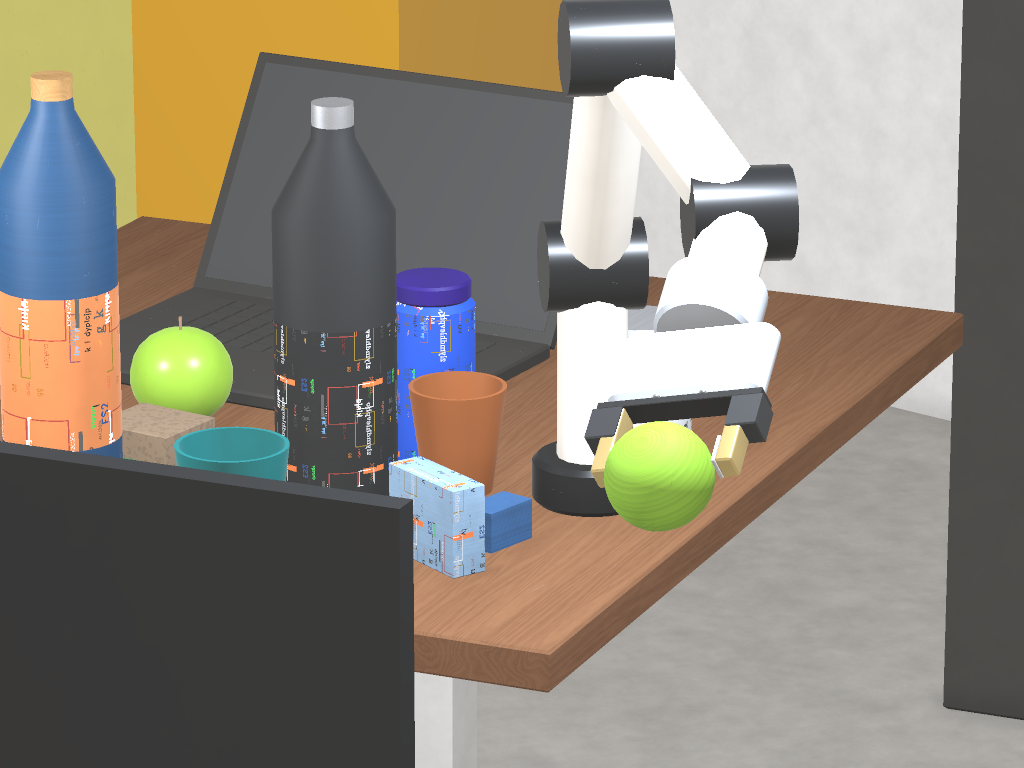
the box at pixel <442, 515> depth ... 10.9ft.
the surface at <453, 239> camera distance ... 12.7ft.
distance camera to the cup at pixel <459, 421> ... 11.3ft.
